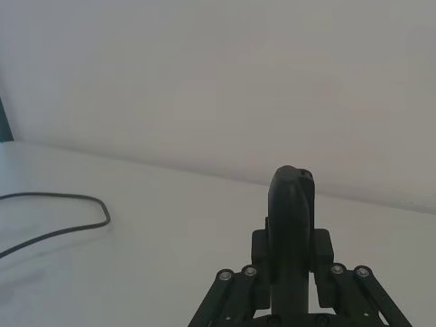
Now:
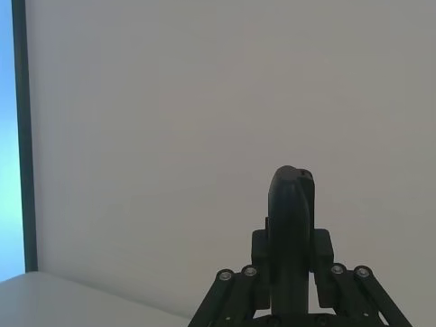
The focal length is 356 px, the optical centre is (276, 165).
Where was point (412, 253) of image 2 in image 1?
[428, 70]
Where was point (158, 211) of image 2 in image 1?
[132, 56]
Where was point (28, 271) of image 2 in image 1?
[3, 141]
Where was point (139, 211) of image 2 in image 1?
[111, 59]
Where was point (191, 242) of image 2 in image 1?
[175, 88]
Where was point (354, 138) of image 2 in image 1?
out of view
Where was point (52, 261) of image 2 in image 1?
[28, 130]
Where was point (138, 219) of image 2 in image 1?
[111, 68]
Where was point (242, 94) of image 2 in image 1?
out of view
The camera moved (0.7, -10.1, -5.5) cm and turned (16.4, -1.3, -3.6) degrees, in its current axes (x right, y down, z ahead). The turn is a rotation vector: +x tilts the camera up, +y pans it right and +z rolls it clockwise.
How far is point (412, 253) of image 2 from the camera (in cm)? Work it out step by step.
Match in image 1: (428, 70)
Lens distortion: small
With the camera's turn undone = (428, 70) rotated by (-16.4, 1.3, 3.6) degrees = (435, 183)
Shift in y = 183 - 253 = -70 px
Pixels from centre = 183 - 165 = 18 px
Depth = (focal length * move down - pixels from centre * move ahead) / shift = (356 * (-10.1) - 18 * (-5.5)) / (-70) = (-3595.6 - (-99)) / (-70) = -3496.6 / (-70) = 50.0 cm
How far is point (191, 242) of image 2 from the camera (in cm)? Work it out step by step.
Match in image 1: (175, 88)
Lens distortion: small
With the camera's turn undone = (175, 88) rotated by (-16.4, 1.3, 3.6) degrees = (188, 185)
Shift in y = 185 - 242 = -57 px
Pixels from centre = 185 - 165 = 20 px
Depth = (focal length * move down - pixels from centre * move ahead) / shift = (356 * (-10.1) - 20 * (-5.5)) / (-57) = (-3595.6 - (-110)) / (-57) = -3485.6 / (-57) = 61.2 cm
